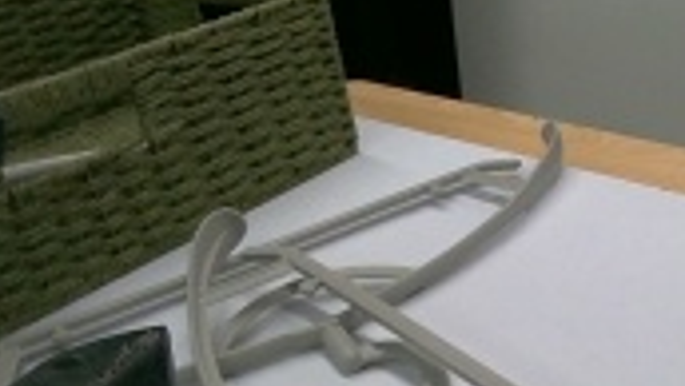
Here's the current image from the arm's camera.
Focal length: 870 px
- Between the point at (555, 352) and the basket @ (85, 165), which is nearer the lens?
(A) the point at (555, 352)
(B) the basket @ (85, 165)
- A
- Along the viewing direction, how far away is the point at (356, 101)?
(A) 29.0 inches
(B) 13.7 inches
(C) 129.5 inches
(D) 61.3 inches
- A
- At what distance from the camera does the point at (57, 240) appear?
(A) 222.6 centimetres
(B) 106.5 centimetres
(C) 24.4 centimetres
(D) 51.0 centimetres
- D
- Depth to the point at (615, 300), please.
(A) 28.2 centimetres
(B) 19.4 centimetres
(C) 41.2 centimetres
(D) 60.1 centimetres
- C
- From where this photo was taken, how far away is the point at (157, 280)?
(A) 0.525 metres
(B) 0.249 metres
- A
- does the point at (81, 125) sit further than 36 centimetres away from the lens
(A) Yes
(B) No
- A
